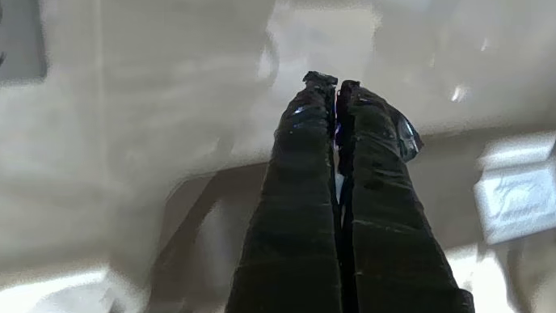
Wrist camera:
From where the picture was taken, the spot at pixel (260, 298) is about 7.5 cm away.
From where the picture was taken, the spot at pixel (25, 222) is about 50.5 cm away.
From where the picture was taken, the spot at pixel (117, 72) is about 43.1 cm away.
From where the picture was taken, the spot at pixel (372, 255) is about 8.1 cm away.
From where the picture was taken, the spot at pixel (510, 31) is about 55.8 cm away.
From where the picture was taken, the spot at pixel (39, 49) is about 39.4 cm away.
